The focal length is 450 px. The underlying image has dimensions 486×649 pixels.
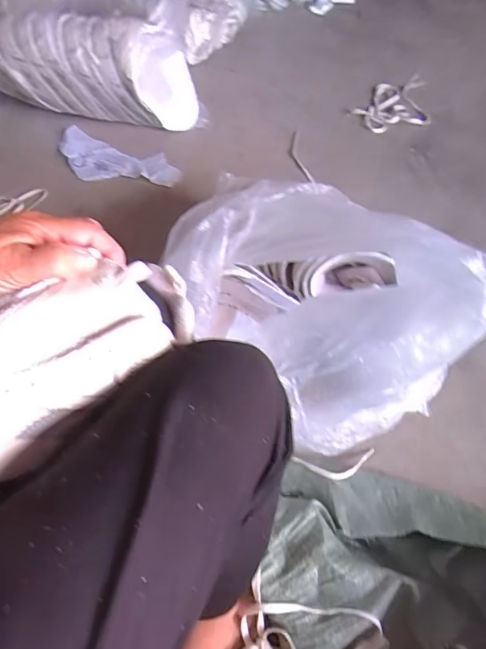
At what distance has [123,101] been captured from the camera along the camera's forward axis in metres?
1.02

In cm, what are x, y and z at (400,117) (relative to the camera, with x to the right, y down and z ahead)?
(35.3, -46.5, 100.5)

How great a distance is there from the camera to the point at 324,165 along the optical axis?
99.9 centimetres

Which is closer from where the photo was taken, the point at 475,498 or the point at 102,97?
the point at 475,498

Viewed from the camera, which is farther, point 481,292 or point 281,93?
point 281,93

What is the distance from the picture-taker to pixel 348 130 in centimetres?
101.4

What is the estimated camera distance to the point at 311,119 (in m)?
1.08

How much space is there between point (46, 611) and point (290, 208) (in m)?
0.45

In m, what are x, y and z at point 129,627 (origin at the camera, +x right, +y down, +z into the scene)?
(-0.052, 0.140, 0.207)

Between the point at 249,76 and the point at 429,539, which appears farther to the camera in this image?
the point at 249,76

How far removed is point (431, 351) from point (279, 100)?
3.477 ft

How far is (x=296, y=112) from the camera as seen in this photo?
1103mm

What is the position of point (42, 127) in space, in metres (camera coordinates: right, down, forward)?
(-0.487, -0.477, 1.087)

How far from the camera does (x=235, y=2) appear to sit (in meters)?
1.12

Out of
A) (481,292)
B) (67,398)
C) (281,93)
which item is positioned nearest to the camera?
(67,398)

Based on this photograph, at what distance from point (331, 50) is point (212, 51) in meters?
0.31

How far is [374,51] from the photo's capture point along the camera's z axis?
1140 mm

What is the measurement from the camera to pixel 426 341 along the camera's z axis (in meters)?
0.37

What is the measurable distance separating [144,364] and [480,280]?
28.0cm

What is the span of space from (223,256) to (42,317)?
0.30 meters

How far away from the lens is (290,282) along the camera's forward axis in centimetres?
66.3

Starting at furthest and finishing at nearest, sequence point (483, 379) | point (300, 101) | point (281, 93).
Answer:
point (281, 93) → point (300, 101) → point (483, 379)

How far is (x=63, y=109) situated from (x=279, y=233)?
83.5cm
